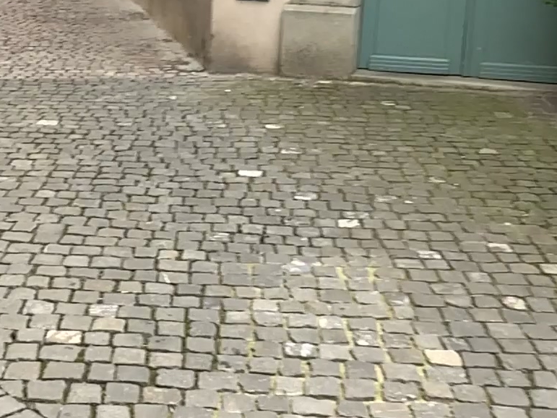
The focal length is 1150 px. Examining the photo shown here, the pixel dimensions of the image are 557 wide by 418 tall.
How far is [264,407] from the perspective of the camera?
3235mm

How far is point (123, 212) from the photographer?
4.80 meters

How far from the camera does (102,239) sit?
4469 mm

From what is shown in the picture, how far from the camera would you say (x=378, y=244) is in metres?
4.59

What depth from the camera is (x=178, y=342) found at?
3.60 m
